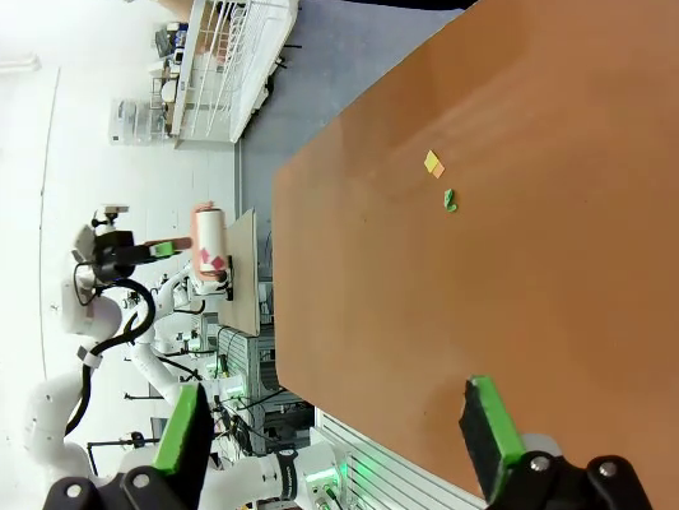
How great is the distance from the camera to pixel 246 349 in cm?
226.6

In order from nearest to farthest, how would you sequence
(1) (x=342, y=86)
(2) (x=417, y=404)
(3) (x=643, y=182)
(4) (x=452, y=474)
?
(3) (x=643, y=182) < (4) (x=452, y=474) < (2) (x=417, y=404) < (1) (x=342, y=86)

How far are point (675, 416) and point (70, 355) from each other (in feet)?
13.47

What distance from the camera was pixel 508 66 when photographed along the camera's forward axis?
0.45m

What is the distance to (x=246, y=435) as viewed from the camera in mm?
2270

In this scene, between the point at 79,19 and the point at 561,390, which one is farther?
the point at 79,19

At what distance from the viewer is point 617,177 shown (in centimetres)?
33.8

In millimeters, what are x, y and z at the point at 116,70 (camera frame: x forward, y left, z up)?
(3873, 2150, 1805)

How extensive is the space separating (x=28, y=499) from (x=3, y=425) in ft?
2.30

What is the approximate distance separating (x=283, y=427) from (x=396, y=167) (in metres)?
2.10

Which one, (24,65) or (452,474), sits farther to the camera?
(24,65)

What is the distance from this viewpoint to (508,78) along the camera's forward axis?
0.46 m

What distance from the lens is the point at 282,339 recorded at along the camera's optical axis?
3.931 ft

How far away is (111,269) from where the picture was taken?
79.8cm

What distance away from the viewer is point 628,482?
91 mm

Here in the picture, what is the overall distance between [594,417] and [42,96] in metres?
4.66

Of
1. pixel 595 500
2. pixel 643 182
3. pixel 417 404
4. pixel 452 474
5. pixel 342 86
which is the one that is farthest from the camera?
pixel 342 86

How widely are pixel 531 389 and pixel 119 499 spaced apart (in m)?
0.42

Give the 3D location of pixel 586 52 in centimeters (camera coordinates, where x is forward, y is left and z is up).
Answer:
(35.6, -22.7, 19.0)

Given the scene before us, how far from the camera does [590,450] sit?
0.35 m

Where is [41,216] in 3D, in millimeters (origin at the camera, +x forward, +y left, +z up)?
(3438, 2597, 370)

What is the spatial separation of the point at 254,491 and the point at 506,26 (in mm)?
986

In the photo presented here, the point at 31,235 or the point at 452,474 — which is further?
the point at 31,235
